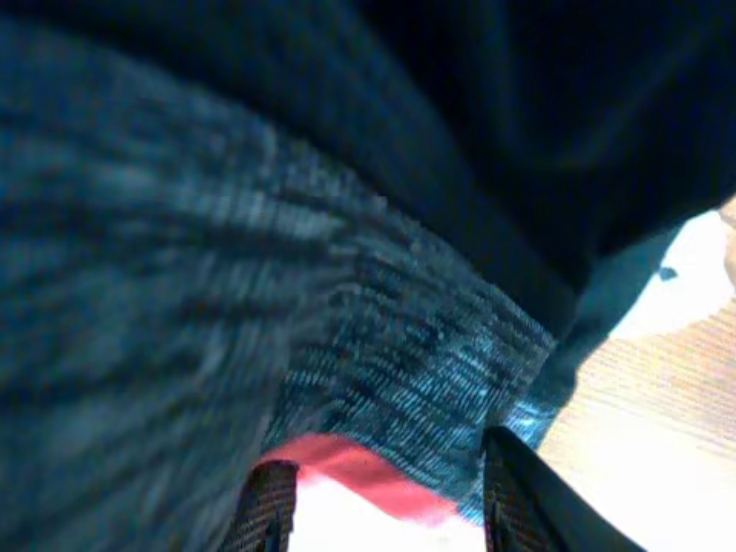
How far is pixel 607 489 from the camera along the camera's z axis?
279 mm

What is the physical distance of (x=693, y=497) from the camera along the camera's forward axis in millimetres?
291

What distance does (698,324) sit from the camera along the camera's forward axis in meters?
0.240

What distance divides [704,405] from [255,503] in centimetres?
28.1

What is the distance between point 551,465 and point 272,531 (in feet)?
0.744

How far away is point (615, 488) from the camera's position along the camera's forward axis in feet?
0.916

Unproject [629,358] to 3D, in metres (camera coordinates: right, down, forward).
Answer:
(0.130, 0.041, 0.243)

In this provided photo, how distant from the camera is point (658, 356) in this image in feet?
0.806

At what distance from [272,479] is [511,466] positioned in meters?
0.037

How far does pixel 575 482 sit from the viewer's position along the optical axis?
0.896ft

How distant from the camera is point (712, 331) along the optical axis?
0.800 ft

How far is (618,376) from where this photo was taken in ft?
0.812

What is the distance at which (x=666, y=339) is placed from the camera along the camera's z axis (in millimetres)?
242

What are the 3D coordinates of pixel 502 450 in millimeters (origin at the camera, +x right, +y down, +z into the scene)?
(22, 29, 81)

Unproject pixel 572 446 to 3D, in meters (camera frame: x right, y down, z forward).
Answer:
(0.110, 0.092, 0.262)
